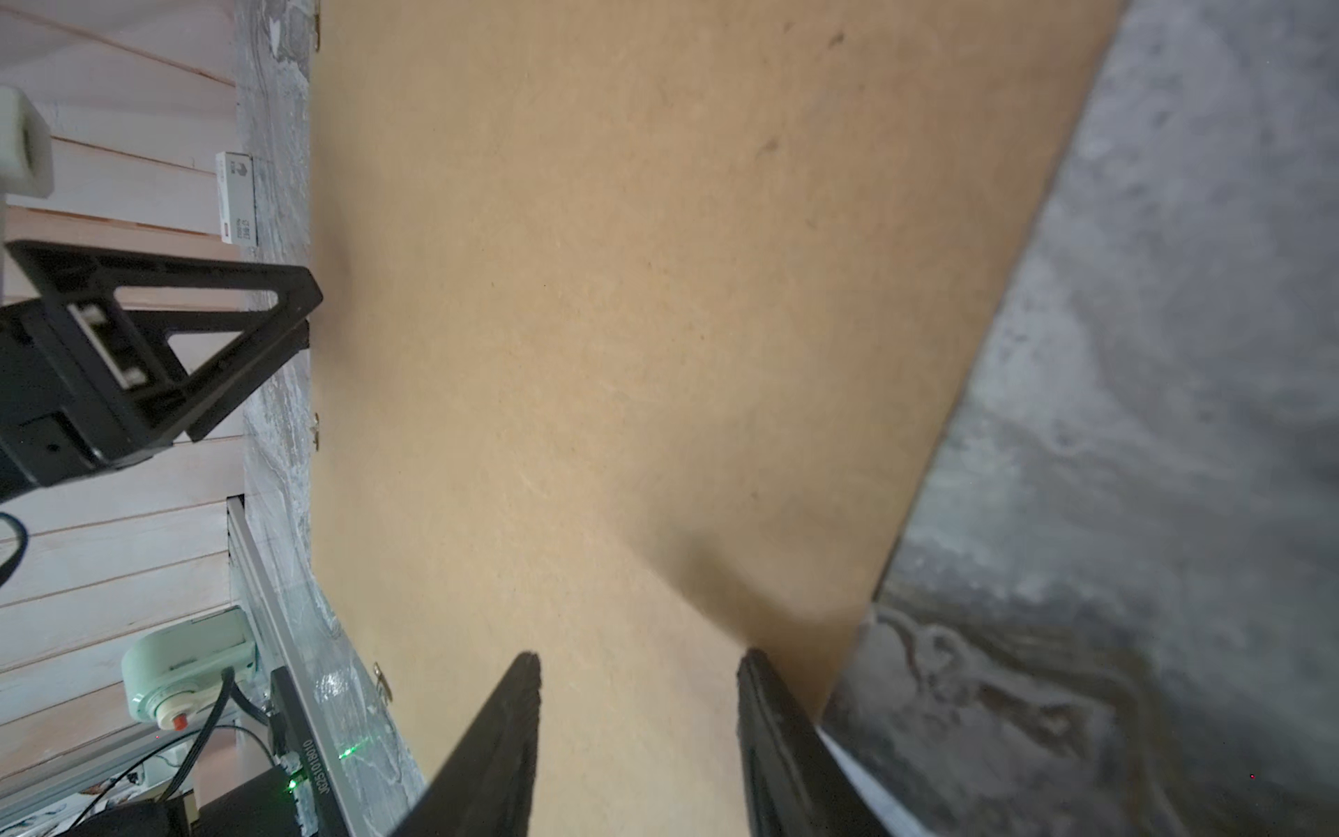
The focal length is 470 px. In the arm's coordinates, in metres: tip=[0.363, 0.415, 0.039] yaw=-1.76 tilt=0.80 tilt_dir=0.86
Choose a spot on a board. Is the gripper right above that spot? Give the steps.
Board: pixel (616, 326)
Where the gripper would land: (690, 633)
Gap right in the image ≈ -0.017 m
Gap up in the image ≈ 0.067 m
Image right, in the arm's axes = (cos(yaw), sin(yaw)) = (cos(-1.76), sin(-1.76)) = (-0.188, -0.982)
Image up, in the arm's axes = (-sin(yaw), cos(yaw)) = (0.982, -0.188)
Move = gap right × image right + gap up × image up = -0.017 × (-0.188, -0.982) + 0.067 × (0.982, -0.188) = (0.069, 0.004) m
New position = tip + move = (0.363, 0.415) + (0.069, 0.004) = (0.432, 0.419) m
Distance to move = √(0.069² + 0.004²) = 0.069 m
Lined up (within 0.02 m)? 0.069 ≥ 0.02, so no
